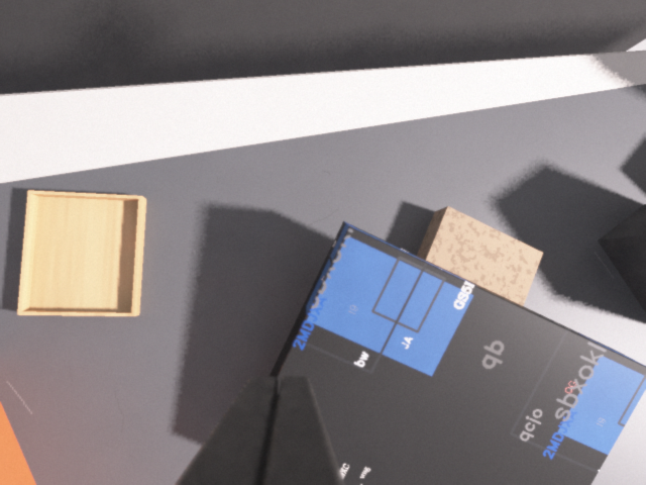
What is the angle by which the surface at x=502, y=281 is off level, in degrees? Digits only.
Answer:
0
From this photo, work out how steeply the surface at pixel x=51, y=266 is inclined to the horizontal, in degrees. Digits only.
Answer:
0
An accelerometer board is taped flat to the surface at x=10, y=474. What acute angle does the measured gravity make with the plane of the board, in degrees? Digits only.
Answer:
0
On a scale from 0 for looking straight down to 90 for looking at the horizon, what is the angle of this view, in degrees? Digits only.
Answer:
10
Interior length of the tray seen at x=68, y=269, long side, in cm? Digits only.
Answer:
6
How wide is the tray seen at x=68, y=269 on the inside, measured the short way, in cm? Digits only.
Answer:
5
